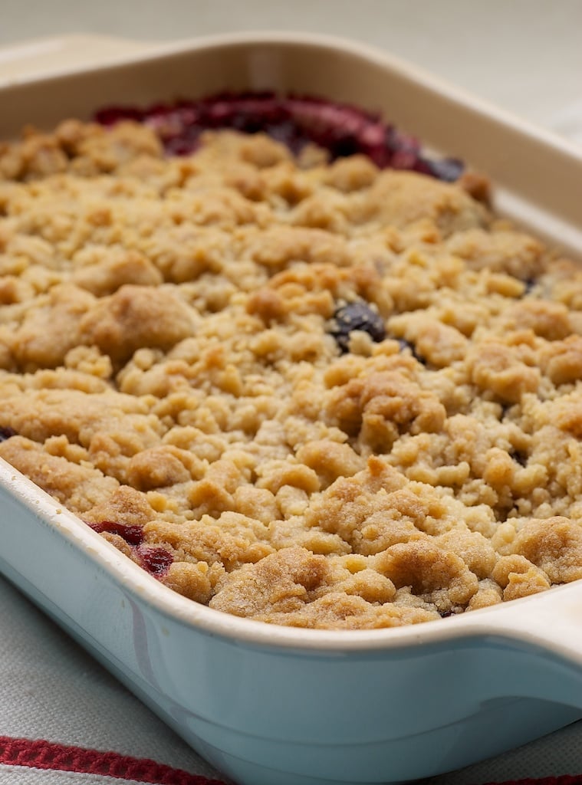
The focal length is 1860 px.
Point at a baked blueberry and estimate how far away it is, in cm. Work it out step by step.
Pixel: (356, 322)
Opposite edges: (331, 326), (383, 320)
Size in pixels = √((383 - 331)² + (326 - 320)²) = 52 px
True size ≈ 1.4 cm
Distance from the camera = focal length · true size / size in pixels = 1860 · 1.4 / 52 = 50.1 cm
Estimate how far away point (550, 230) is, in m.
0.554
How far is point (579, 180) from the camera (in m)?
0.553
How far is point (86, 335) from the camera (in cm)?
49.6
